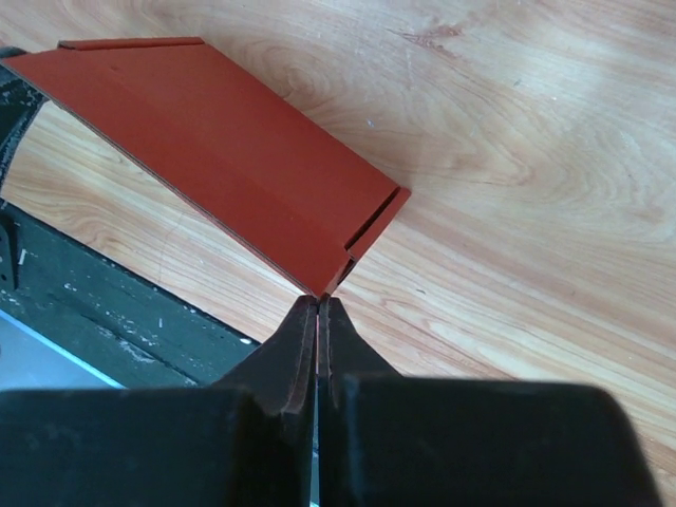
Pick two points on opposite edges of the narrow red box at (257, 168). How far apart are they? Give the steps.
Real span: about 12.9 cm
Opposite edges: (85, 41), (368, 249)
Span in pixels = sqrt((368 - 85)^2 + (249 - 41)^2) = 351 px
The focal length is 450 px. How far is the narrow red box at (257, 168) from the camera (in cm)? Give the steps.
Depth = focal length * real span / span in pixels = 450 * 12.9 / 351 = 16.5 cm
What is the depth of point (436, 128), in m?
0.197
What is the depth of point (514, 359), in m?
0.230
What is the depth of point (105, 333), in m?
0.354
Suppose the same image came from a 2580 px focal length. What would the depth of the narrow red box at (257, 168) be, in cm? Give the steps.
Depth = focal length * real span / span in pixels = 2580 * 12.9 / 351 = 94.8 cm
